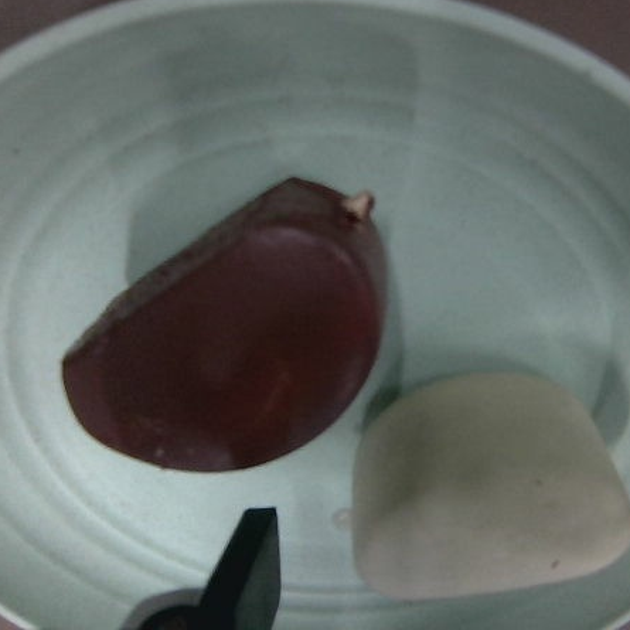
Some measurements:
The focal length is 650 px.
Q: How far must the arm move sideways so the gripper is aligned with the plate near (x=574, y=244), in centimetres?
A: right 2.4
